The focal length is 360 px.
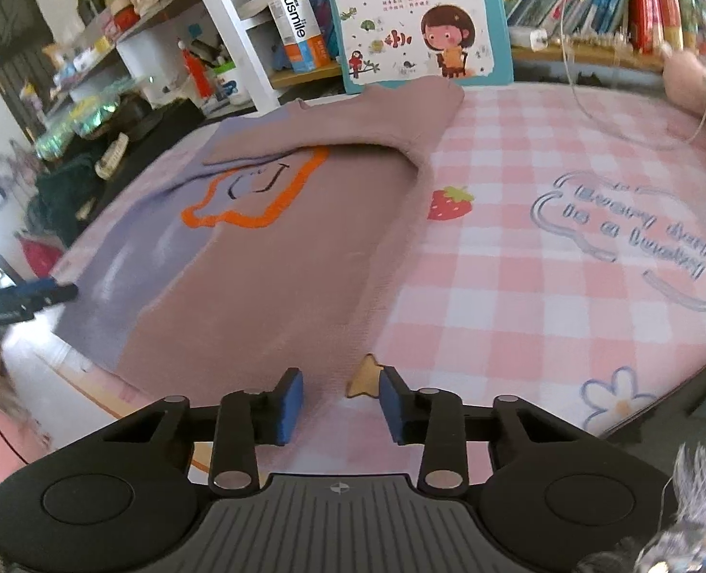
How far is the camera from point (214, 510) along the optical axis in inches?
1.81

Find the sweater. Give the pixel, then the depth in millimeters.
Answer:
(273, 240), 261 millimeters

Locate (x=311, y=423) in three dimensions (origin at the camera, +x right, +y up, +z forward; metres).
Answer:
(-0.020, -0.066, 0.164)

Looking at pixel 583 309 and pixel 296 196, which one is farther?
pixel 296 196

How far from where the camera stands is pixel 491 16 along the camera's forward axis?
331mm

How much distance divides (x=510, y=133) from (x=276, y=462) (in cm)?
32.2

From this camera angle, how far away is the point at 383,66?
0.43 m

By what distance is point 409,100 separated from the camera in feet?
1.14

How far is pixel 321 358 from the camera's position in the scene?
0.580 ft

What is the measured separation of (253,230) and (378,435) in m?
0.20

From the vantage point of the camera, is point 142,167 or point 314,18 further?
point 142,167

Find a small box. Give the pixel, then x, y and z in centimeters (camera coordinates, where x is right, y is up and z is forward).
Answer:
[302,33], at (-7.6, 40.4, 46.6)

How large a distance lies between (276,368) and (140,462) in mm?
125

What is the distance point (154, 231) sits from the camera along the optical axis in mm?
340

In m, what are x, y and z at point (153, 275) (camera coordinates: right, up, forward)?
(-0.174, 0.010, 0.279)

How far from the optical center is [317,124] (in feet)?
1.24

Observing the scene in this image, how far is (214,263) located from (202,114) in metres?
0.61

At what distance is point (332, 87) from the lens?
0.56 m

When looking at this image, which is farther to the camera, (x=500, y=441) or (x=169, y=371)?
(x=169, y=371)
